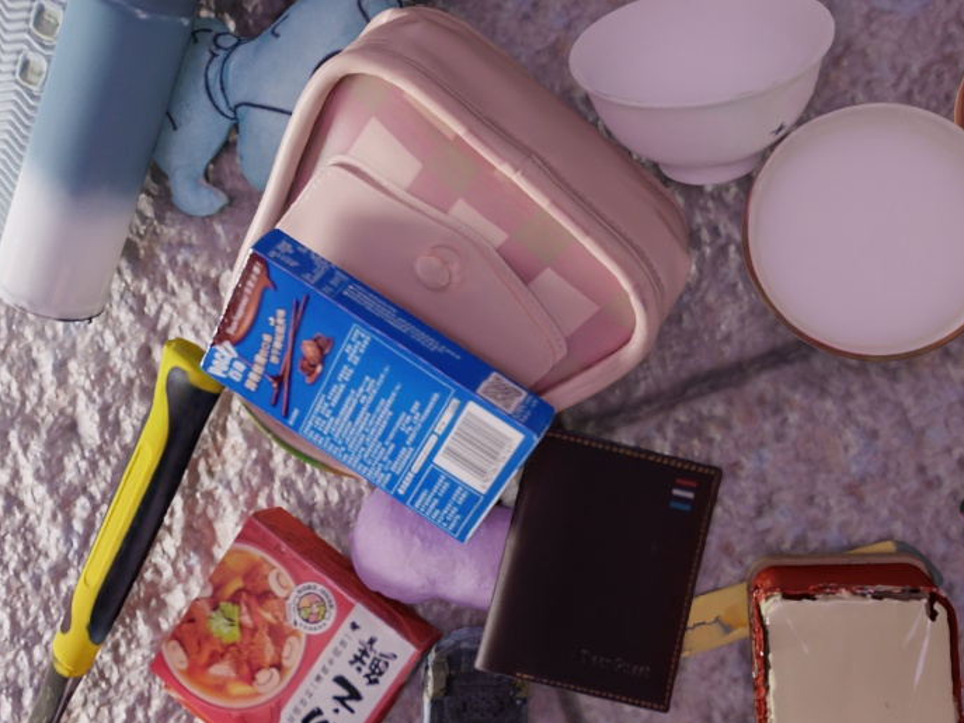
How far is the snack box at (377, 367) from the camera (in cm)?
60.7
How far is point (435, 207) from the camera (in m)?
0.583
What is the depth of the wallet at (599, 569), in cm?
62.3
